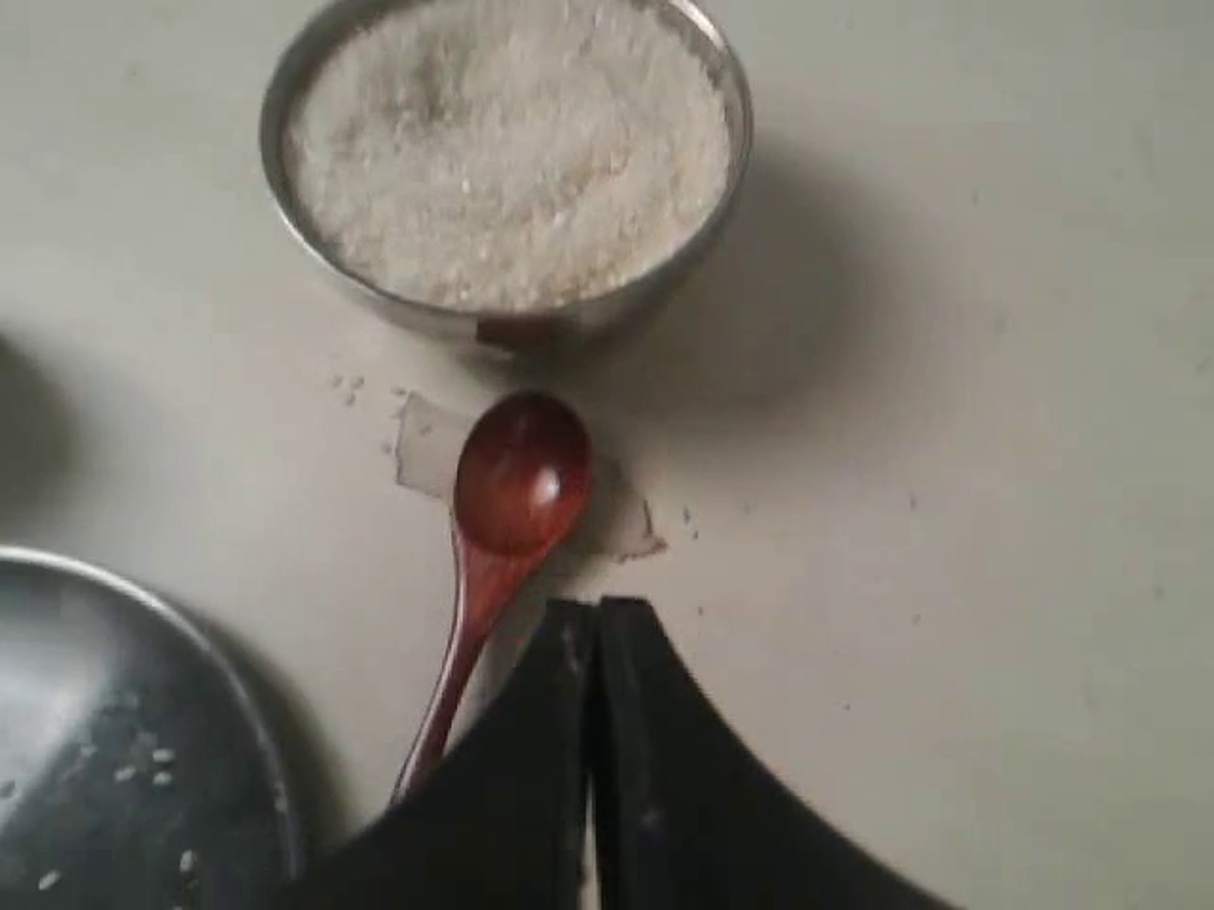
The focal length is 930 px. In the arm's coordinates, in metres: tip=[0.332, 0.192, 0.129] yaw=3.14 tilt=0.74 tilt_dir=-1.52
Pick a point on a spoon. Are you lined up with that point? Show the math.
Spoon: at (520, 501)
Spot straight below the gripper: (613, 730)
Offset right in the image ≈ -0.028 m
Offset up in the image ≈ 0.063 m
Image right, in the arm's axes = (cos(yaw), sin(yaw)) = (cos(3.14), sin(3.14)) = (-1.000, 0.002)
Image up, in the arm's axes = (-sin(yaw), cos(yaw)) = (-0.002, -1.000)
Move = offset right × image right + offset up × image up = -0.028 × (-1.000, 0.002) + 0.063 × (-0.002, -1.000) = (0.028, -0.063) m
Target = tip + move = (0.332, 0.192) + (0.028, -0.063) = (0.360, 0.129) m
Distance to move = √(0.028² + (-0.063)²) = 0.069 m
Lined up (within 0.02 m)? 0.069 ≥ 0.02, so no
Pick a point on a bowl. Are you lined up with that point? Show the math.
Bowl: at (566, 323)
Spot straight below the gripper: (613, 730)
Offset right in the image ≈ -0.012 m
Offset up in the image ≈ 0.098 m
Image right, in the arm's axes = (cos(yaw), sin(yaw)) = (cos(3.14), sin(3.14)) = (-1.000, 0.002)
Image up, in the arm's axes = (-sin(yaw), cos(yaw)) = (-0.002, -1.000)
Move = offset right × image right + offset up × image up = -0.012 × (-1.000, 0.002) + 0.098 × (-0.002, -1.000) = (0.012, -0.098) m
Target = tip + move = (0.332, 0.192) + (0.012, -0.098) = (0.344, 0.094) m
Distance to move = √(0.012² + (-0.098)²) = 0.099 m
Lined up (within 0.02 m)? 0.099 ≥ 0.02, so no
